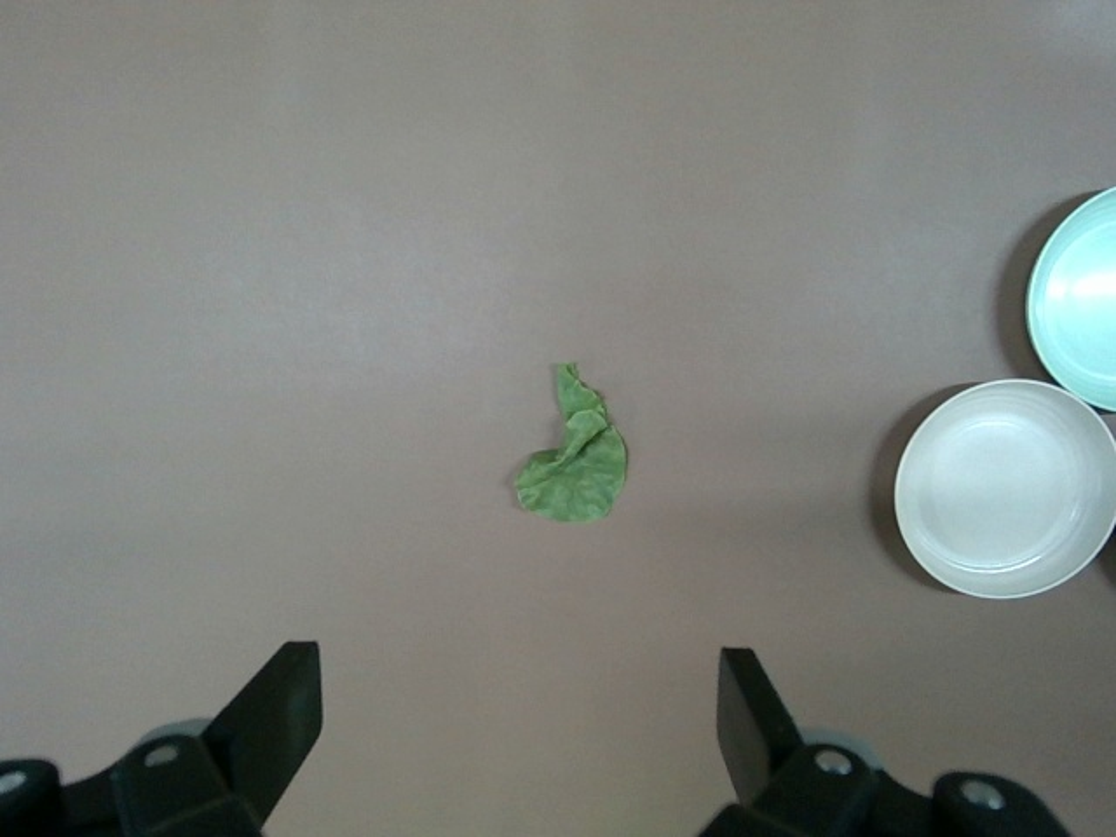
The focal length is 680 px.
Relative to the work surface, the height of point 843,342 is 0.0 centimeters.
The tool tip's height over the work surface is 46.7 centimeters.
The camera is 62.3 centimeters above the work surface.
